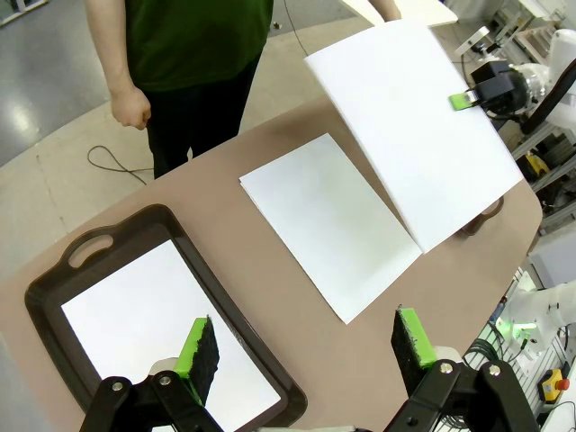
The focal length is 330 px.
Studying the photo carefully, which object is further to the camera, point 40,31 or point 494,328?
point 40,31

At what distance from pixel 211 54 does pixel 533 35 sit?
6.297 feet

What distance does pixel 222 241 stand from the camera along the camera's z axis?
1.674 ft

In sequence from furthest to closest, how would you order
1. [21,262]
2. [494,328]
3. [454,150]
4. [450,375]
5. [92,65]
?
[92,65] → [21,262] → [494,328] → [454,150] → [450,375]

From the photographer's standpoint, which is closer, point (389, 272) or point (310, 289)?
point (310, 289)

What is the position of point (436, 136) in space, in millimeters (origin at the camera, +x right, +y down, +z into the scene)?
(200, -110, 393)

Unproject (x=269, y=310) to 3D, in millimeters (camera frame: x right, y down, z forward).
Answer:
(-27, 140, 488)

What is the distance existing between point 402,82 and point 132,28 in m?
0.469

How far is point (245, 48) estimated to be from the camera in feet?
2.040

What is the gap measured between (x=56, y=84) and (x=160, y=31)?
5.402 ft

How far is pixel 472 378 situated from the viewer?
9.4 centimetres

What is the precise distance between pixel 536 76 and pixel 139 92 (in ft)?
2.405

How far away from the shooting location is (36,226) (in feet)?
4.055

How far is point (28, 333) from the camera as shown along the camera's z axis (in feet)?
1.246

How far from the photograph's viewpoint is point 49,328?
386 mm

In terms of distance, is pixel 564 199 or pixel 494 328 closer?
pixel 494 328

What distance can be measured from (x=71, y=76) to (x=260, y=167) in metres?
1.791

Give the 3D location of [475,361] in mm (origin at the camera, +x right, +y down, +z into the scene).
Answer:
(486, 366, 683)

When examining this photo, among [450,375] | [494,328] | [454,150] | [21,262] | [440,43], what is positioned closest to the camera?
[450,375]

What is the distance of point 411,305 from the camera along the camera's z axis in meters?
0.541

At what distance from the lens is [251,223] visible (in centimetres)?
53.1

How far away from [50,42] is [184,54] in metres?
2.043

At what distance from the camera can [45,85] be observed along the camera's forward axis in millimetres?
1494
